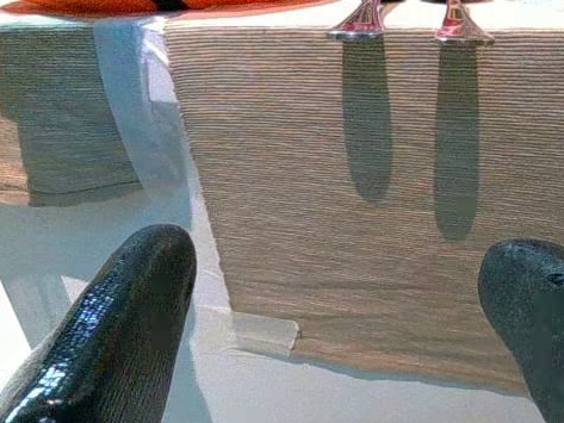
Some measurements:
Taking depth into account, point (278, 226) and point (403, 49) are 12 centimeters apart.
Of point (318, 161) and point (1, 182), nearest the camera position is point (318, 161).
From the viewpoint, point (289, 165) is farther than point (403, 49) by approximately 4 centimeters.
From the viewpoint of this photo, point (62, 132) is 27 centimeters away.
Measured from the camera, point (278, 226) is 27 centimeters away.
